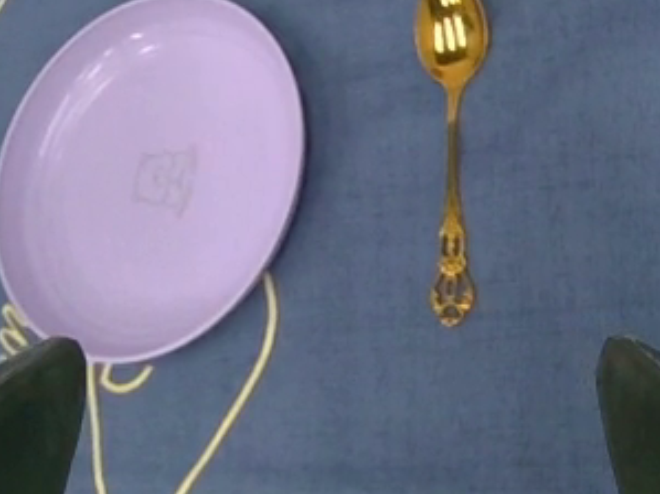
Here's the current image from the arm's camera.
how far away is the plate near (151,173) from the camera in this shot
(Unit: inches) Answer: about 18.6 in
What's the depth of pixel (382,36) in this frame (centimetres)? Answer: about 42.4 cm
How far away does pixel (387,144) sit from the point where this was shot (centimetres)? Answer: about 41.1 cm
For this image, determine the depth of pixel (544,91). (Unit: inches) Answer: about 14.9 in
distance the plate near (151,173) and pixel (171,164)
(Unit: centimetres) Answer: about 1.4 cm
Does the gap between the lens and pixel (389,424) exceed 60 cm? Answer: no
